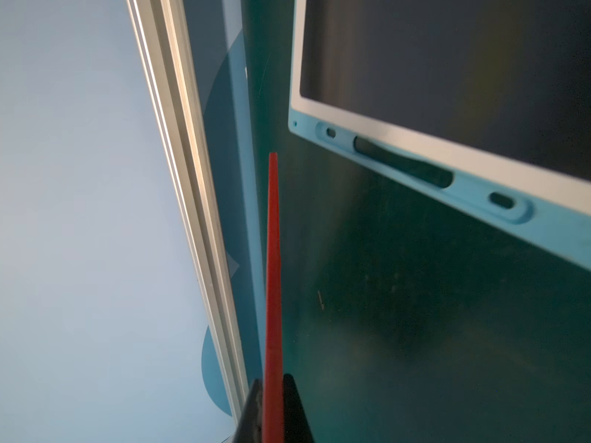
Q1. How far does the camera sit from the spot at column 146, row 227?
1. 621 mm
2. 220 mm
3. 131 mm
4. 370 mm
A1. 2. 220 mm

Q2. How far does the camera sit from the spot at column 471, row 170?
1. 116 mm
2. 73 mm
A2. 1. 116 mm

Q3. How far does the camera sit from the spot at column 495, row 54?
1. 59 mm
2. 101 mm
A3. 2. 101 mm

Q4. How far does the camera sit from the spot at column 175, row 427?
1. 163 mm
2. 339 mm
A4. 2. 339 mm

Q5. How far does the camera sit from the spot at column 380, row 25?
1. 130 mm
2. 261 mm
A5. 1. 130 mm

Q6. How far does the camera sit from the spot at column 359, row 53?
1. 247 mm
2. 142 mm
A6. 2. 142 mm

